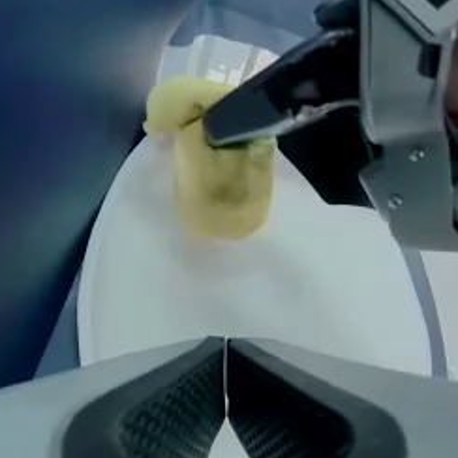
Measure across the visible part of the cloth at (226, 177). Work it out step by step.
Physical size ≈ 11.7 cm
Edge pixels: (188, 75), (249, 237)
Size in pixels = √((249 − 188)² + (237 − 75)²) = 173 px
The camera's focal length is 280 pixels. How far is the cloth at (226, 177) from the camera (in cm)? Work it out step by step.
Distance = focal length × physical size / size in pixels = 280 × 11.7 / 173 = 18.9 cm
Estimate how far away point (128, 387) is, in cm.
6.7
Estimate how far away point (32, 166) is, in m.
0.125
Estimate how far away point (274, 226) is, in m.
0.253
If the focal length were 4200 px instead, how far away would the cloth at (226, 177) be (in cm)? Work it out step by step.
Distance = focal length × physical size / size in pixels = 4200 × 11.7 / 173 = 284.0 cm
